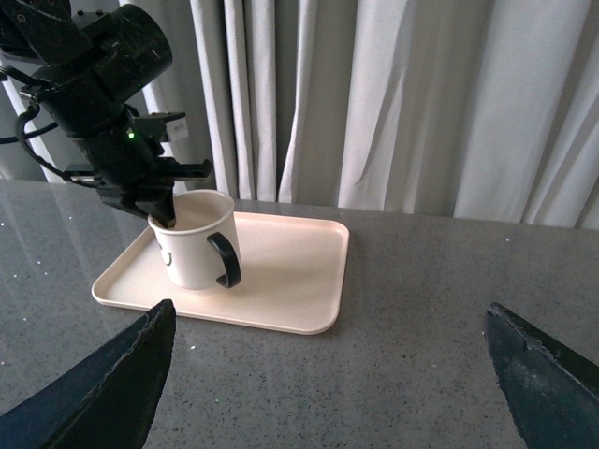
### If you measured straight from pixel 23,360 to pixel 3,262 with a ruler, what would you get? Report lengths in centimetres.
21.4 centimetres or so.

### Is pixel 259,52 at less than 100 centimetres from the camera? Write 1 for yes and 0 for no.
1

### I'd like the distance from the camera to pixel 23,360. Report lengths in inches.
It's 15.0 inches away.

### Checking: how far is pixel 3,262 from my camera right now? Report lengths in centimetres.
Roughly 52.2 centimetres.

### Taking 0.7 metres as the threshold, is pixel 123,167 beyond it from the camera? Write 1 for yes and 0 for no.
0

